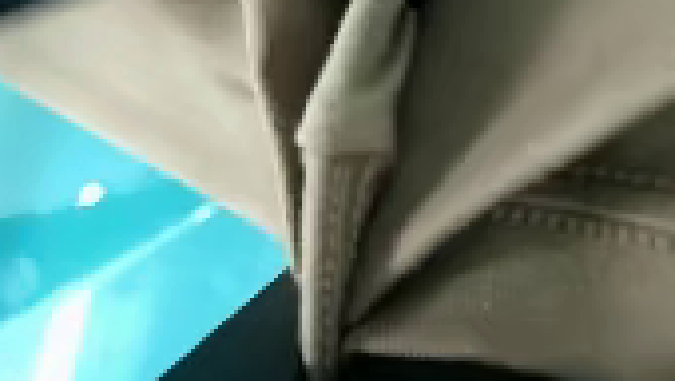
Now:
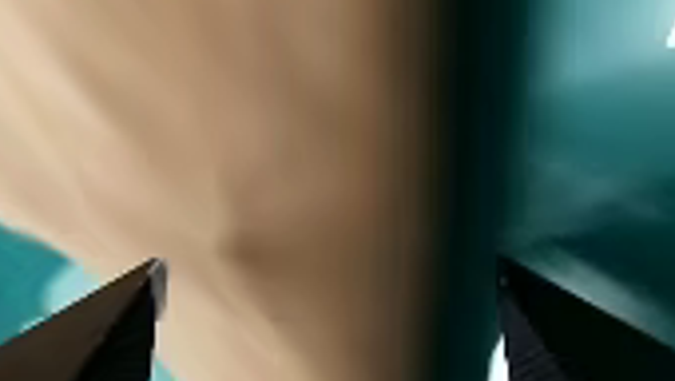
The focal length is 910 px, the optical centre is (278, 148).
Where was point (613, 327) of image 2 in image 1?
on the gripper
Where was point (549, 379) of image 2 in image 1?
on the gripper
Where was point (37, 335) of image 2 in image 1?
on the gripper
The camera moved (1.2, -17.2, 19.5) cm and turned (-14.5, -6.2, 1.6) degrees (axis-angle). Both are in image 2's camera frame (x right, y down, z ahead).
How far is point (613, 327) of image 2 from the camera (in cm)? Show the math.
Same point in image 1: it moves with the camera, so can't triangulate
Estimated depth: about 13.5 cm
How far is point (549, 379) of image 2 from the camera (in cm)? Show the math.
Same point in image 1: it moves with the camera, so can't triangulate
Estimated depth: about 13.8 cm
